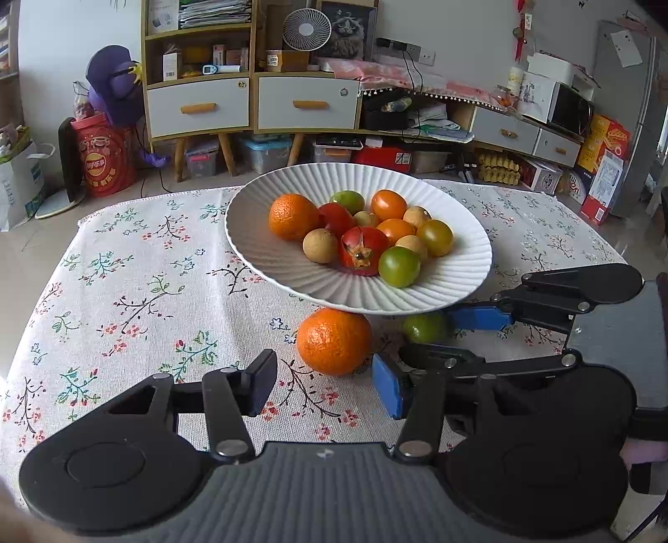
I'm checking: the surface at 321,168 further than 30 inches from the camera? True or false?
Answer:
False
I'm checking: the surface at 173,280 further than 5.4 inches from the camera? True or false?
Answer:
True
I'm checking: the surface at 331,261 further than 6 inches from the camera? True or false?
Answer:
True
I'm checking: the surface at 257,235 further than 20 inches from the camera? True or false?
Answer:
False
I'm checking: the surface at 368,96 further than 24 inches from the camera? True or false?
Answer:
True
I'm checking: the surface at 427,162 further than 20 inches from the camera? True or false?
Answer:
True
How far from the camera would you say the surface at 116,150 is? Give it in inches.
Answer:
35.8 inches
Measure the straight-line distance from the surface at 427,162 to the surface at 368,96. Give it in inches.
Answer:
16.9 inches
